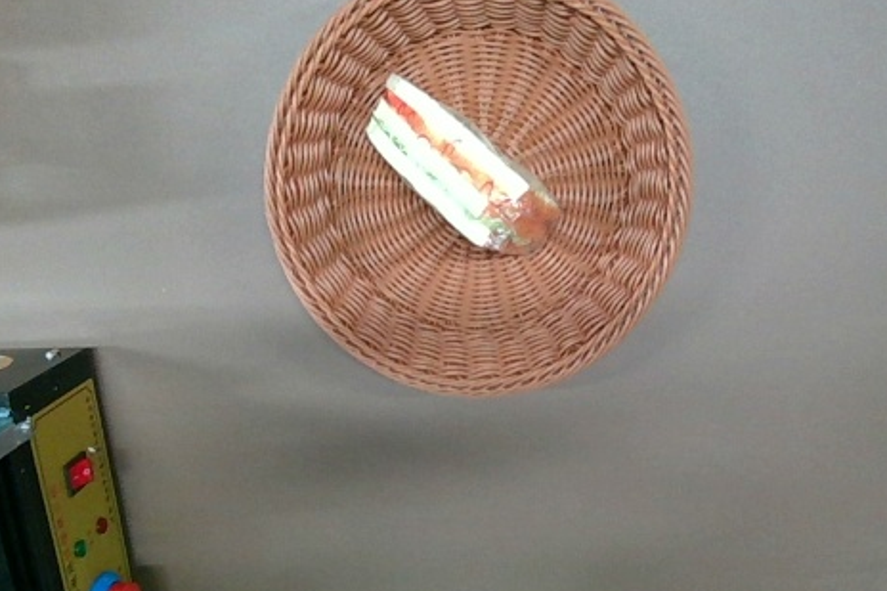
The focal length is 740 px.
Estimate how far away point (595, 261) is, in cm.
56.4
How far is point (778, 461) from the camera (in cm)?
63.5
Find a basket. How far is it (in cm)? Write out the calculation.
Position in the image: (620, 308)
Opposite edges: (264, 175), (691, 175)
Apparent span = 691 - 264 = 427 px
Real span ≈ 29.2 cm
Depth = focal length × real span / apparent span = 740 × 29.2 / 427 = 50.6 cm
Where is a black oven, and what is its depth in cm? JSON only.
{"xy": [46, 488], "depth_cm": 52.1}
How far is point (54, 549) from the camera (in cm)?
53.2
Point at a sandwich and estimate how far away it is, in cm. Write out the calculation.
Position in the image: (461, 165)
Opposite edges: (429, 202), (482, 137)
Apparent span = √((482 - 429)² + (202 - 137)²) = 84 px
Real span ≈ 5.2 cm
Depth = focal length × real span / apparent span = 740 × 5.2 / 84 = 45.8 cm
